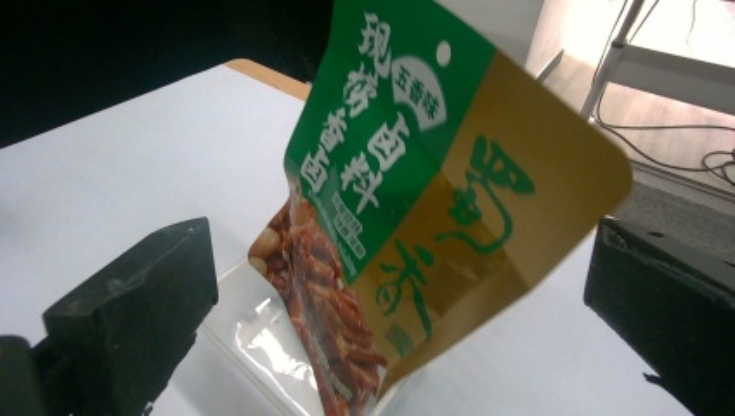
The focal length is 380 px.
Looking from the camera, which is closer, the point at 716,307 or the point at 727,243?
the point at 716,307

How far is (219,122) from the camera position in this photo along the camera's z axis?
49.0 cm

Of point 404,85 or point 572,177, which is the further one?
point 404,85

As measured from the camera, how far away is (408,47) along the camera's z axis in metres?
0.149

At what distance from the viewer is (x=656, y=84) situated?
4.476ft

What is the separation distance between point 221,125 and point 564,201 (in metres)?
0.461

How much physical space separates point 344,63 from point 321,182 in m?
0.065

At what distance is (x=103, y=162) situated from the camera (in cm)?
43.0

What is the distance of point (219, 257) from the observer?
336 millimetres

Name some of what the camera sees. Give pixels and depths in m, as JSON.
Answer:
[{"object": "bag", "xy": [416, 200], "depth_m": 0.159}, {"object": "container", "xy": [260, 340], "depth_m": 0.279}]

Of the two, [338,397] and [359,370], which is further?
[338,397]

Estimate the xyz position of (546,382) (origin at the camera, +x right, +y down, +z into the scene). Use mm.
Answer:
(126, 123, 263)

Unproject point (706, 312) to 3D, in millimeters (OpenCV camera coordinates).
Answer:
(54, 17, 60)

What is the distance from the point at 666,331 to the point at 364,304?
135 millimetres

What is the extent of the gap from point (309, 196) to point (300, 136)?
37mm

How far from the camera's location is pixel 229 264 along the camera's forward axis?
1.085 ft

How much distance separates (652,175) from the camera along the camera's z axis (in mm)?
1452

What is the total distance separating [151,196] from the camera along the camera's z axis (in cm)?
39.1
